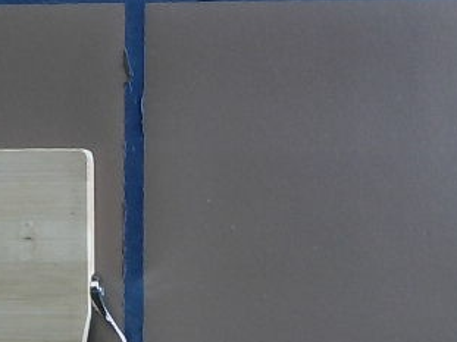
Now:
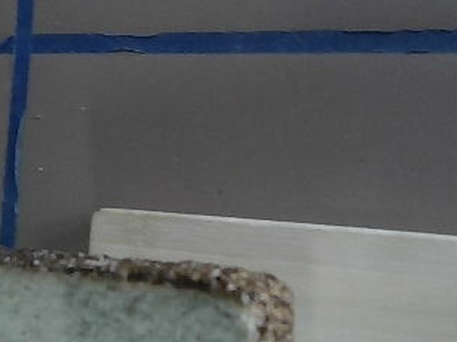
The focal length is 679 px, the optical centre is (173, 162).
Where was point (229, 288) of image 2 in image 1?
moved
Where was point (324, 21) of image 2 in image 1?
out of view
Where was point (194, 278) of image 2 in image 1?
moved
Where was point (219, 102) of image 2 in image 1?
out of view
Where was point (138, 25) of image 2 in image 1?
out of view
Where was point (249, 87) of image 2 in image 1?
out of view
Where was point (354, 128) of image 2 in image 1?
out of view
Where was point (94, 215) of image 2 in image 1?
out of view
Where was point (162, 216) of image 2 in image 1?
out of view
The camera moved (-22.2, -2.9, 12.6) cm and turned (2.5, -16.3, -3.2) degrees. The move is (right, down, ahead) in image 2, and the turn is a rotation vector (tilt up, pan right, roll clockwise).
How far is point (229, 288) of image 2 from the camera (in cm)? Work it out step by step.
Same point in image 1: it moved, so can't triangulate
Depth by eye ≈ 15.8 cm
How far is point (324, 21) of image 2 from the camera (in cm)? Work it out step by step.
Same point in image 1: out of view, so can't triangulate
Depth by eye ≈ 30.1 cm
